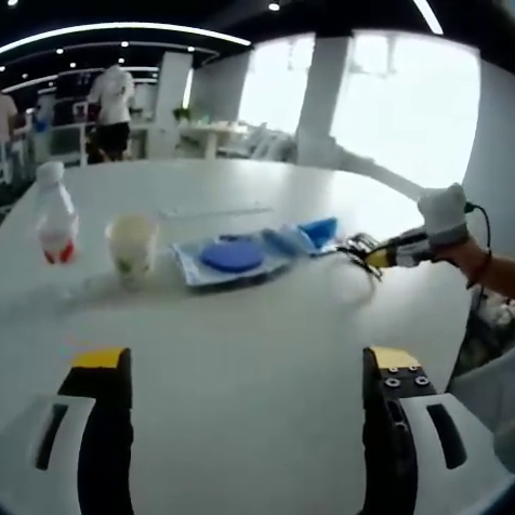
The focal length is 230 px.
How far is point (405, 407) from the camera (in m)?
0.053
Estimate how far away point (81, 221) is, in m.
0.397
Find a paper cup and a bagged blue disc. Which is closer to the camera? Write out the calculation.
Paper cup: at (133, 245), depth ≈ 24.3 cm
Bagged blue disc: at (233, 255), depth ≈ 36.9 cm
Comparison: 24.3 < 36.9
Closer: paper cup
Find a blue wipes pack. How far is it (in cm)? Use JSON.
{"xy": [320, 228], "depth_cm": 48.1}
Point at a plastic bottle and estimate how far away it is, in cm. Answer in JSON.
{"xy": [56, 220], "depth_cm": 18.4}
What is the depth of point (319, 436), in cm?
16.0
